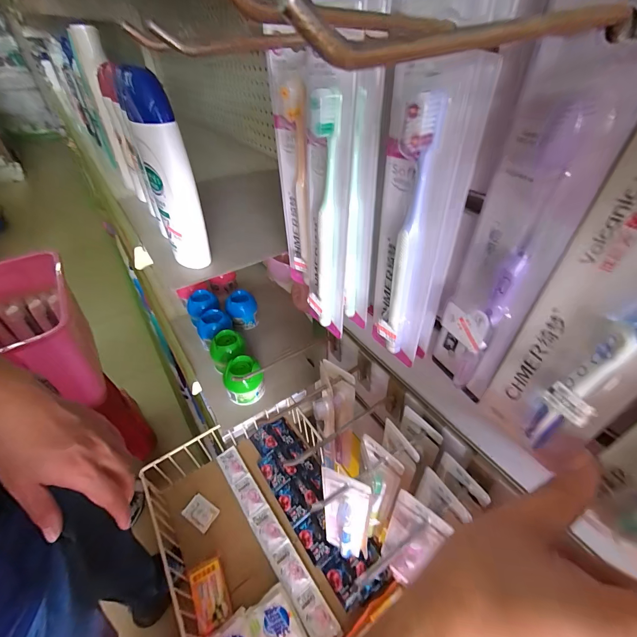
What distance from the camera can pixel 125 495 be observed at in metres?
0.33

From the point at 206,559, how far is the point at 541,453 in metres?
0.63

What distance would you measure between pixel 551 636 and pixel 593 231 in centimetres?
16.9

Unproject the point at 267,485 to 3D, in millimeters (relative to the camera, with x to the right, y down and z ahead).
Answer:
(-111, 359, 686)

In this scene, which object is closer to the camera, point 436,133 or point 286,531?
point 436,133

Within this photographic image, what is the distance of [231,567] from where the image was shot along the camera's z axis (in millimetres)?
583

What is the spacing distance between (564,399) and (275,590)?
60.3cm

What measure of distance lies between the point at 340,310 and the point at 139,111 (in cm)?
24.7

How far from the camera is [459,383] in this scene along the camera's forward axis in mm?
257

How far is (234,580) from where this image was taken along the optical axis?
1.859ft

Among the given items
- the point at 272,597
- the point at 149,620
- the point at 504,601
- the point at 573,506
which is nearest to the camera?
the point at 504,601

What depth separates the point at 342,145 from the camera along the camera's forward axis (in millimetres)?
207

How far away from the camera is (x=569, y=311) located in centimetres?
16.6

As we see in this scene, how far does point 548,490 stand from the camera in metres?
0.17

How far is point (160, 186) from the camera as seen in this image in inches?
11.90

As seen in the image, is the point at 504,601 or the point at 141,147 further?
the point at 141,147

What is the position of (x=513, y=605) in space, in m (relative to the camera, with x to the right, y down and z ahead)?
(0.082, 0.121, 0.134)

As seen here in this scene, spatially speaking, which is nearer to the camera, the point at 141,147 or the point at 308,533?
the point at 141,147

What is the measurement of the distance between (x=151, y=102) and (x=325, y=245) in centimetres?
18.9

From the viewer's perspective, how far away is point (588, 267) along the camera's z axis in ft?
0.50

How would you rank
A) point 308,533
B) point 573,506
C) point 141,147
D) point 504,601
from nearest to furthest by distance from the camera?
point 504,601 → point 573,506 → point 141,147 → point 308,533

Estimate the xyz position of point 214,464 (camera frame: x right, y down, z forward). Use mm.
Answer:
(-238, 334, 728)

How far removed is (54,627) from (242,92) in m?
0.94
